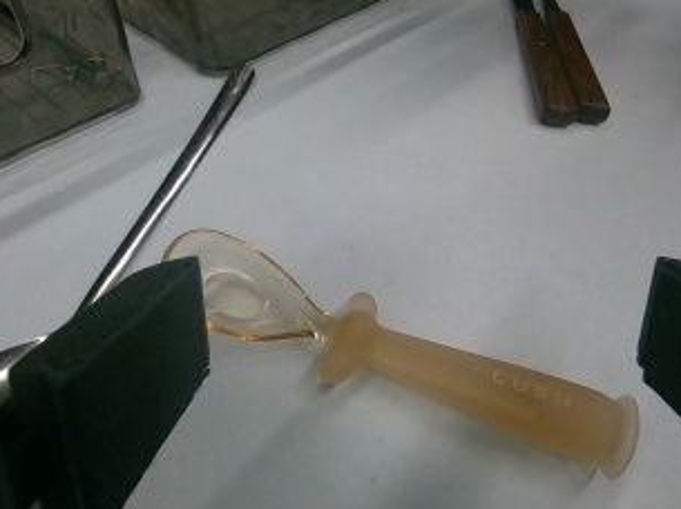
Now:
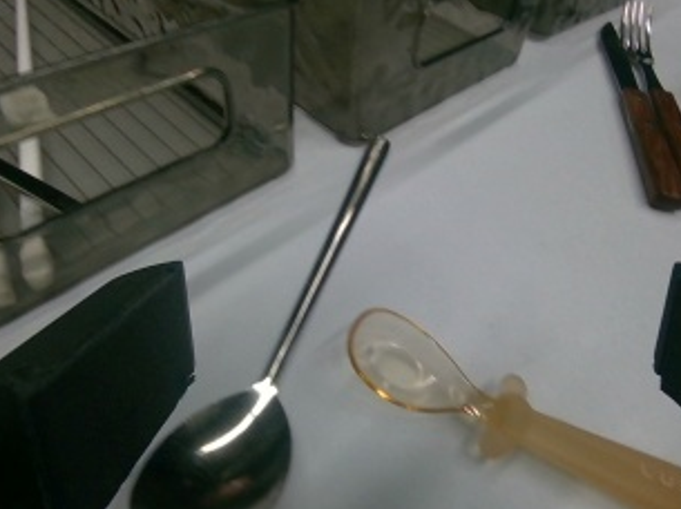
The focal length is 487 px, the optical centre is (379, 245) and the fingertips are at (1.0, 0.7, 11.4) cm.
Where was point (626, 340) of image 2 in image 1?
[503, 255]
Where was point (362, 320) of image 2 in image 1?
[178, 242]
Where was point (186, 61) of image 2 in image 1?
out of view
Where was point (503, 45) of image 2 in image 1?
out of view
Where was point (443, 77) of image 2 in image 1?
[321, 2]
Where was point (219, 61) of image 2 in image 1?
out of view
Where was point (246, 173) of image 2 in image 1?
[79, 104]
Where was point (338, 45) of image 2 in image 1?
out of view
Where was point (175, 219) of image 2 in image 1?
out of view
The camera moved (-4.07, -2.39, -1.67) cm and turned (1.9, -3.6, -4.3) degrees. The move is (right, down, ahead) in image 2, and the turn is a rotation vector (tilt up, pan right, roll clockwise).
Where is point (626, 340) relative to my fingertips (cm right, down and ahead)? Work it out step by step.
In image 1: (503, 255)
Lens distortion: small
Corrected for the turn = (503, 255) rotated by (-1.9, 3.6, 4.3) degrees = (535, 282)
Shift in x = 535 - 626 = -91 px
Pixels from centre = 535 - 379 = 156 px
Depth = (focal length · move right - pixels from centre · move ahead) / shift = (487 · (-4.07) - 156 · (-1.67)) / (-91) = (-1982.09 - (-260.52)) / (-91) = -1721.57 / (-91) = 18.9 cm
Right of the camera = (x - centre x) · depth / focal length = (626 - 379) · 18.9 / 487 = 9.6 cm
Down from the camera = (y - centre y) · depth / focal length = (340 - 245) · 18.9 / 487 = 3.7 cm
From the fingertips = (right, down, depth) - fingertips = (9.6, 3.7, 18.9) - (1.0, 0.7, 11.4) = (8.6, 3.0, 7.5) cm
Would the fingertips close on that exact spot? no
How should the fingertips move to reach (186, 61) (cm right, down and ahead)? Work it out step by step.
In image 1: out of view, so can't triangulate
Estimated depth ≈ 14.7 cm
Right of the camera = (x - centre x) · depth / focal length = (186 - 379) · 14.7 / 487 = -5.8 cm
Down from the camera = (y - centre y) · depth / focal length = (61 - 245) · 14.7 / 487 = -5.6 cm
From the fingertips = (right, down, depth) - fingertips = (-5.8, -5.6, 14.7) - (1.0, 0.7, 11.4) = (-6.8, -6.3, 3.3) cm
Would the fingertips close on that exact spot? no
